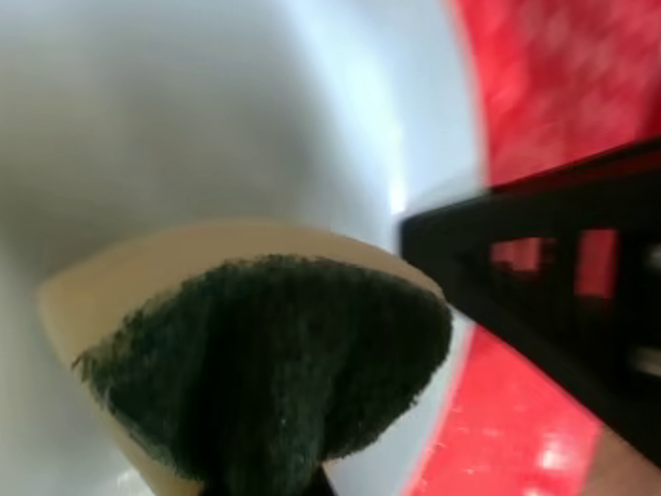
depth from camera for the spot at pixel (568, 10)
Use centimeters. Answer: Maybe 19.9 centimeters.
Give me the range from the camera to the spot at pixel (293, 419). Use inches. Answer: It's roughly 3.1 inches from the lens.
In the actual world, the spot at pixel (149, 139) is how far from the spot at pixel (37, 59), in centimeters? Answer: approx 2.3 centimeters
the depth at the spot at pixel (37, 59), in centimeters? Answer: Approximately 9.3 centimeters.
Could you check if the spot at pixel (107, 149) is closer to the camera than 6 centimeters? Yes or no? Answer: No.
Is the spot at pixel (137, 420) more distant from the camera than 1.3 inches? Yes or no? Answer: Yes.
